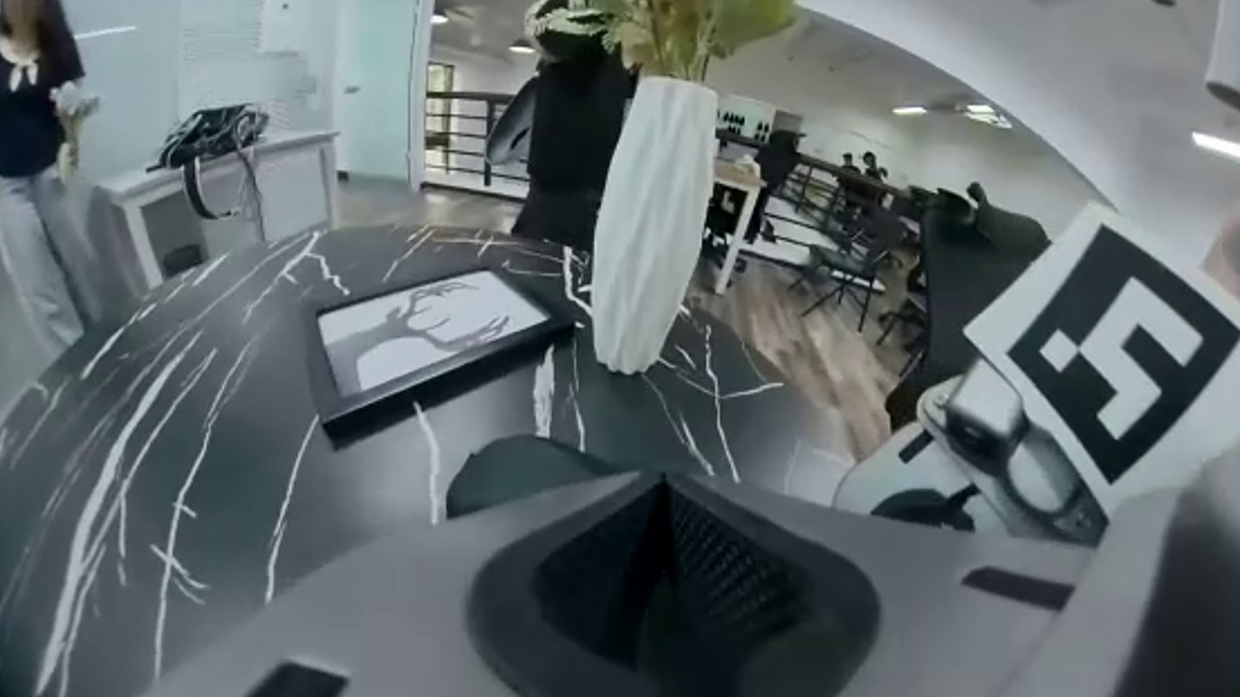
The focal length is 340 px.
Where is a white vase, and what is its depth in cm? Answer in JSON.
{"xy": [660, 175], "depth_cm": 18.7}
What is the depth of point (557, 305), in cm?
33.9
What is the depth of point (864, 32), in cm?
202.0
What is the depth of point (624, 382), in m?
0.26
